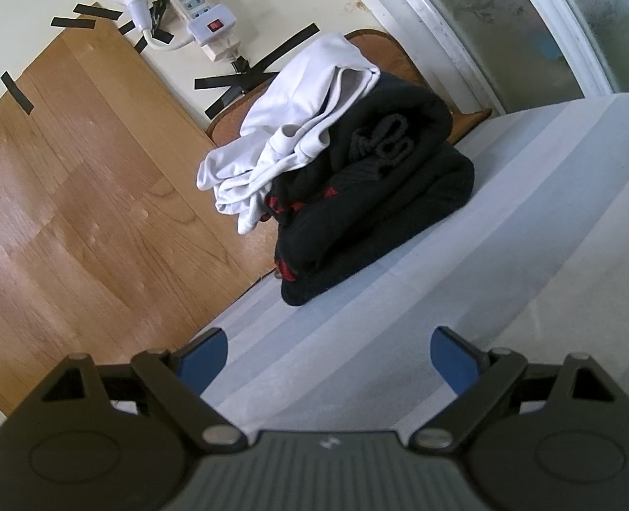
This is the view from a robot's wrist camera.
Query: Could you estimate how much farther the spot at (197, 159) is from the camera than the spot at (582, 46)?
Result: 26.7 centimeters
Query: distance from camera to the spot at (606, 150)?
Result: 17.1 centimeters
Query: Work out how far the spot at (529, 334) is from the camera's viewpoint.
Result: 13.0 centimeters
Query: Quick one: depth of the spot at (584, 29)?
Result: 24.2 centimeters
